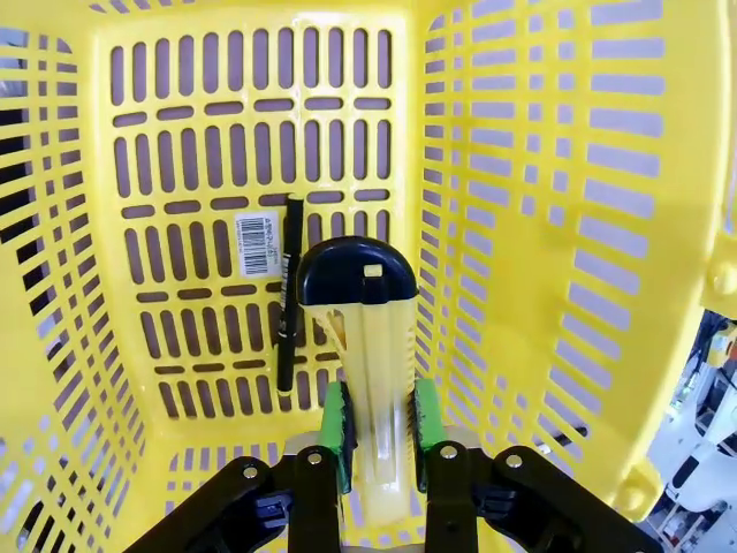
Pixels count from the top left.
Prompt: In this image, is the barcode sticker narrower than 1.2cm?
a) Yes b) No
Response: b) No

Prompt: Which is farther away in this picture, the slim black pen or the yellow utility knife?
a) the slim black pen b) the yellow utility knife
Response: a) the slim black pen

Prompt: Quick one: depth of the barcode sticker?
a) 59.9cm b) 37.5cm c) 95.5cm d) 23.5cm
Response: d) 23.5cm

